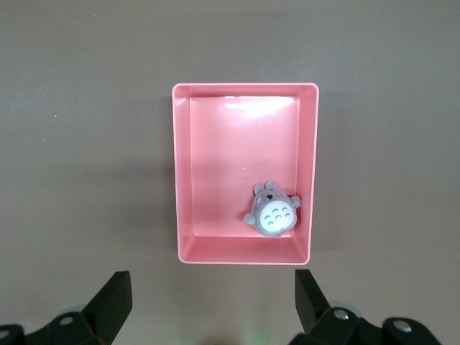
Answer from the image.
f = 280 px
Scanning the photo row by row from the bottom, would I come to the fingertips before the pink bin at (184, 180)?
Yes.
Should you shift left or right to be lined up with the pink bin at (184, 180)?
Left for the pink bin at (184, 180).
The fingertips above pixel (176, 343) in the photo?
Yes.
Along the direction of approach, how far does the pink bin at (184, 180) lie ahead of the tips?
That'd be 0.374 meters.
